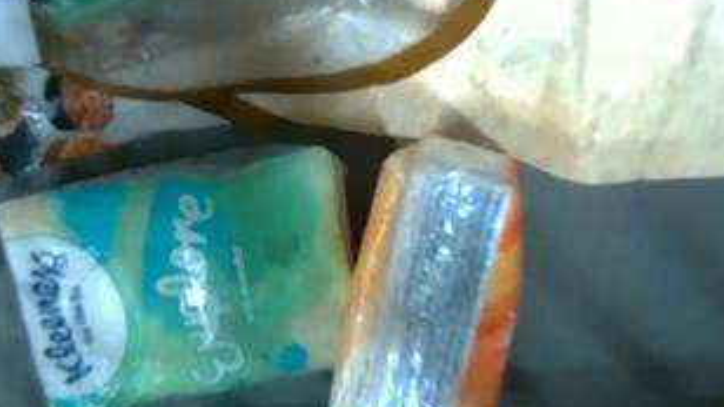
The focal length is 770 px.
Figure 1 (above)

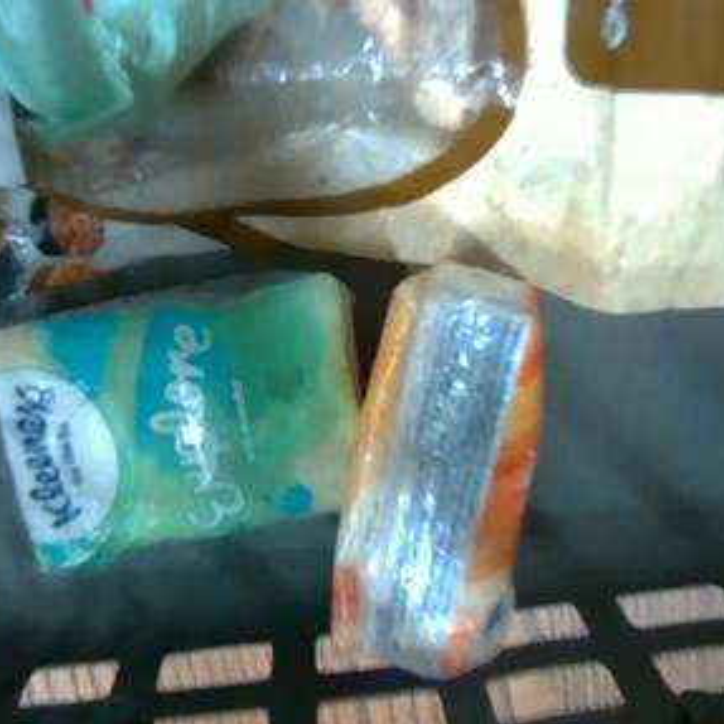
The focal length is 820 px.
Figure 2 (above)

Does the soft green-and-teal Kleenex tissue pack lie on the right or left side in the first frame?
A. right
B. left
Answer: B.
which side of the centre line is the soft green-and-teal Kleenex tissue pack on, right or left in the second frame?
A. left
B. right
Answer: A.
